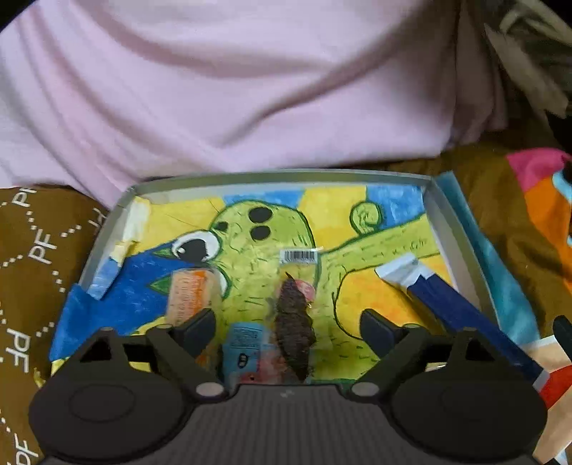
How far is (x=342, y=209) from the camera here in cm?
26.3

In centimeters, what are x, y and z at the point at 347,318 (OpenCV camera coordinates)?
(4.6, 5.4, 19.8)

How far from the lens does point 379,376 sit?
0.065 meters

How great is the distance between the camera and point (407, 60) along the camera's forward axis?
0.867 ft

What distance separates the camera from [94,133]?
21.7 cm

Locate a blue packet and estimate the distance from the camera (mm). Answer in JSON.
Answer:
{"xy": [461, 311], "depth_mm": 163}

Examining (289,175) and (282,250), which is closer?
(282,250)

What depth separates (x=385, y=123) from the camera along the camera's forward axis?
283 millimetres

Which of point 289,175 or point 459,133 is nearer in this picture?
point 289,175

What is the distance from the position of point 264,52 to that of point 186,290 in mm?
242

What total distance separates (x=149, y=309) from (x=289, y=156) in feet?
0.687

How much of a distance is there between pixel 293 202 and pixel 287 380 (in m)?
0.176

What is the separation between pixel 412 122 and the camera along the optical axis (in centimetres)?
28.6

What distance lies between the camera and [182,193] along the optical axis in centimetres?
27.8

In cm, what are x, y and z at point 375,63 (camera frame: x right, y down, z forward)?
(10.8, -22.9, 25.6)

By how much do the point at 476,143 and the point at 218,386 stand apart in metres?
0.393

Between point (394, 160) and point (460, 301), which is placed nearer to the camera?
point (460, 301)

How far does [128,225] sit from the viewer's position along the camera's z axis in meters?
0.254

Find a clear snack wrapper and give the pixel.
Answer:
[295,315]
